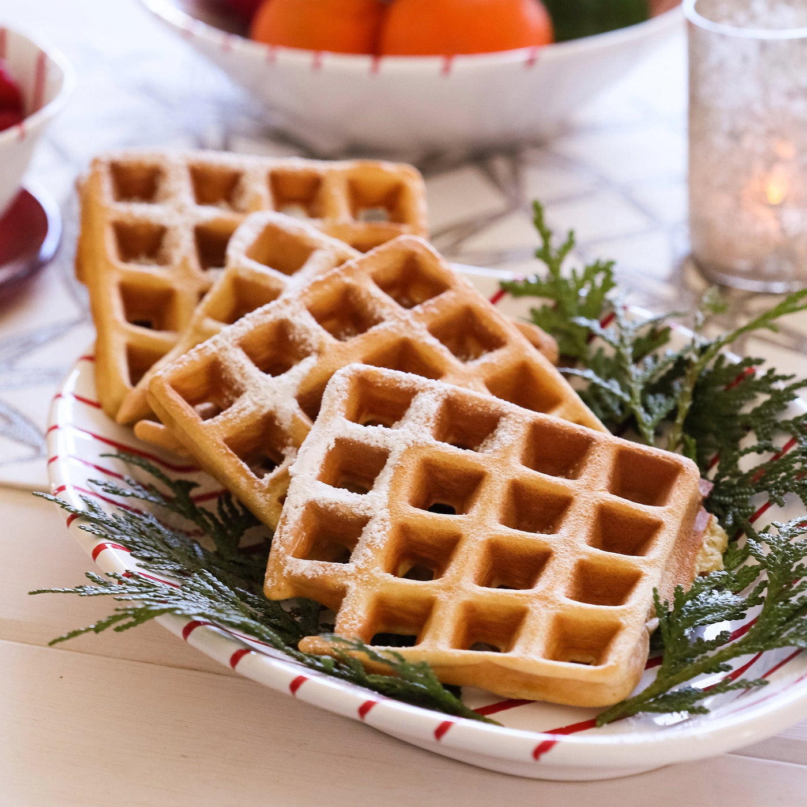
Q1. i need the depth for the evergreen sprig at x=224, y=587
Use millimeters.
A1. 401

Q2. From this vantage point, how far off is the stack of waffles (millimeters)?
A2. 447

